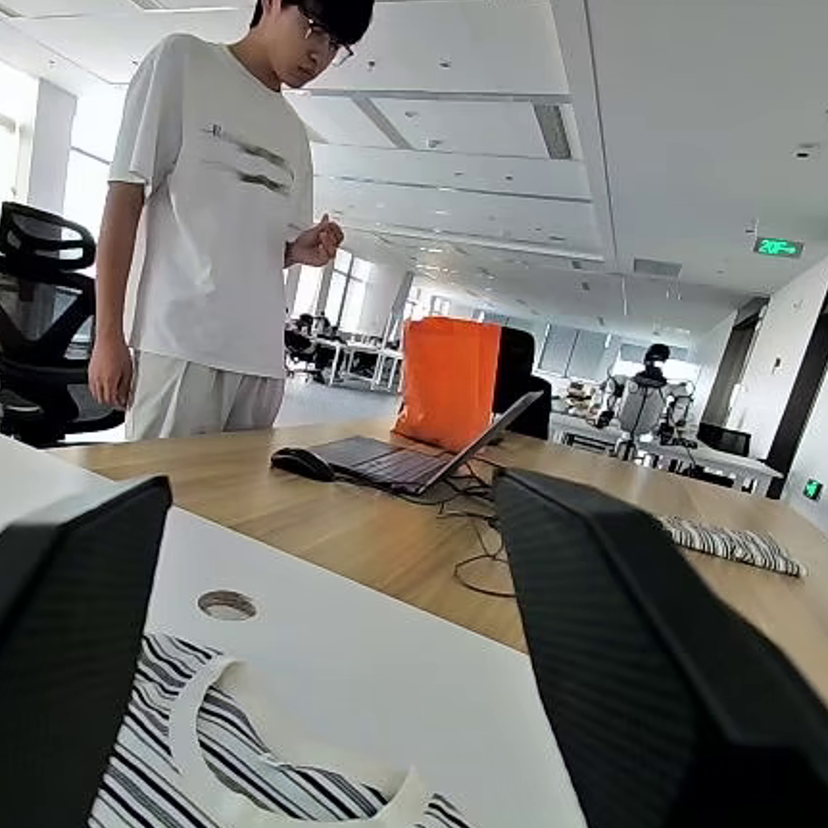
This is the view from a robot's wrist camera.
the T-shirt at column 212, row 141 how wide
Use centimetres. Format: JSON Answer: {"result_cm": 31.4}
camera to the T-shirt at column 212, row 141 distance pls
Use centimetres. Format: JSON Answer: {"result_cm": 100.2}
